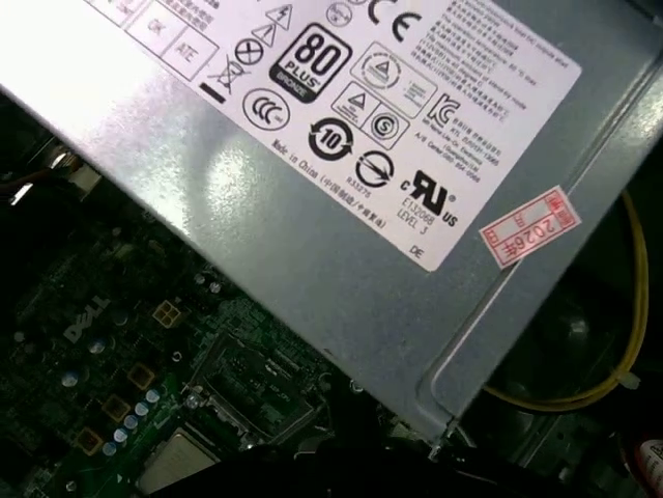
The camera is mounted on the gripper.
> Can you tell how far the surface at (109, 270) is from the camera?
20.1 centimeters.
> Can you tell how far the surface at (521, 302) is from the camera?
6.2 centimeters.
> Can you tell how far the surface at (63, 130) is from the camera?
6.4 centimeters.
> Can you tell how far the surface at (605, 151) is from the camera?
6.5 centimeters.
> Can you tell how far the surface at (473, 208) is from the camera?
6.3 centimeters.
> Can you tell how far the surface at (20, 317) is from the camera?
19.7 centimeters.
